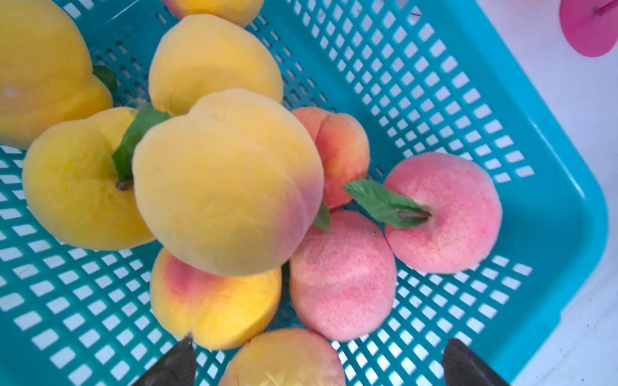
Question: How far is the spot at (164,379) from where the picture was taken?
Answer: 7.7 centimetres

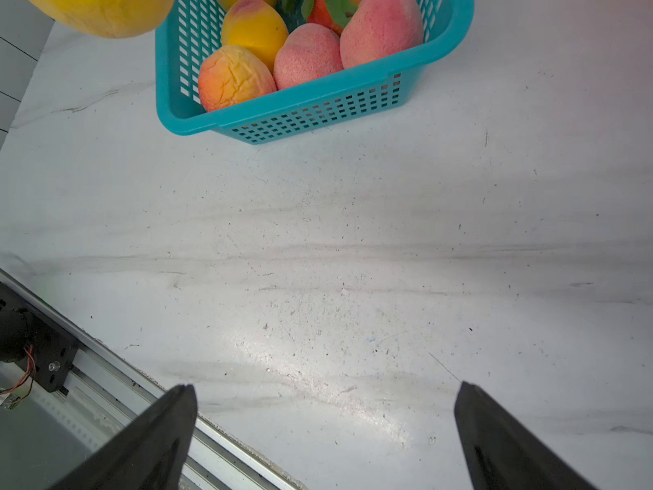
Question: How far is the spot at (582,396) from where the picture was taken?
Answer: 22.7 centimetres

